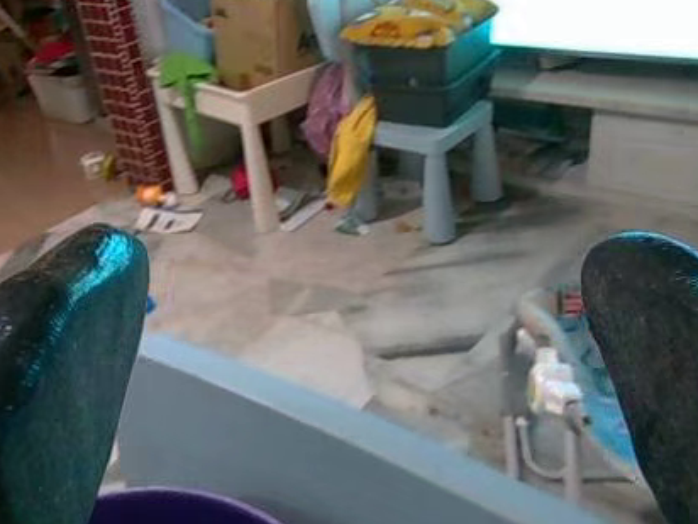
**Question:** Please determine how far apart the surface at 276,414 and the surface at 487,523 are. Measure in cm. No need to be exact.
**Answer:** 12

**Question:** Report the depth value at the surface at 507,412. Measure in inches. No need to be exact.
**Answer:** 47

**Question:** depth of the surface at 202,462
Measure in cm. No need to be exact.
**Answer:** 45

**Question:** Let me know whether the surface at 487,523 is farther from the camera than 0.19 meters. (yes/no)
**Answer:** Yes.

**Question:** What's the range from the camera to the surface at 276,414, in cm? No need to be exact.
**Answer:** 39

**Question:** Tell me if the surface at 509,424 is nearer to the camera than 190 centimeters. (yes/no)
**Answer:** Yes.

